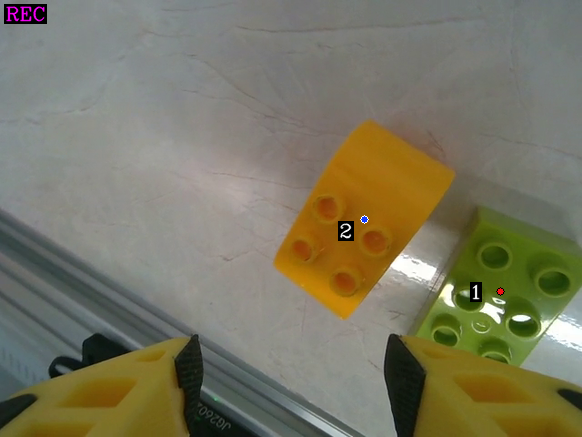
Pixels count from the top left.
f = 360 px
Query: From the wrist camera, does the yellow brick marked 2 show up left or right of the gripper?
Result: right
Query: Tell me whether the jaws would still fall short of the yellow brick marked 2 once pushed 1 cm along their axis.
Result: yes
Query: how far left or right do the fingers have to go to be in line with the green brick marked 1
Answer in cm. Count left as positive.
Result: -6.4
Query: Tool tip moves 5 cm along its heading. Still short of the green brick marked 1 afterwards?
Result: no
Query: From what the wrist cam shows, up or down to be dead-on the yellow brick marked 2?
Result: up
